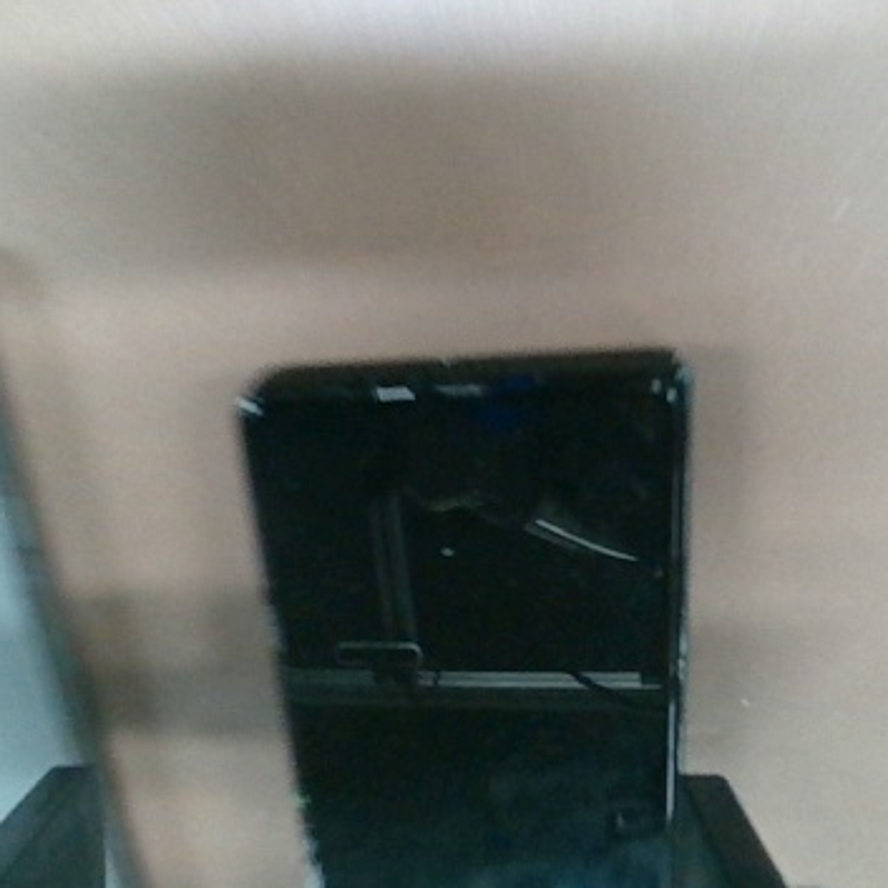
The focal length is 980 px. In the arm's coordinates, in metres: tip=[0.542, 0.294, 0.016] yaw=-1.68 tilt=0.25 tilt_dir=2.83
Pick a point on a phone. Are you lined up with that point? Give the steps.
Phone: at (471, 665)
Spot straight below the gripper: (400, 790)
Gap right in the picture ≈ 0.011 m
Gap up in the picture ≈ 0.026 m
Picture right, in the arm's axes = (cos(yaw), sin(yaw)) = (cos(-1.68), sin(-1.68)) = (-0.109, -0.994)
Picture up, in the arm's axes = (-sin(yaw), cos(yaw)) = (0.994, -0.109)
Move = gap right × picture right + gap up × picture up = 0.011 × (-0.109, -0.994) + 0.026 × (0.994, -0.109) = (0.025, -0.014) m
Target = tip + move = (0.542, 0.294) + (0.025, -0.014) = (0.567, 0.280) m
Distance to move = √(0.025² + (-0.014)²) = 0.029 m
Lined up (within 0.02 m)? 0.029 ≥ 0.02, so no
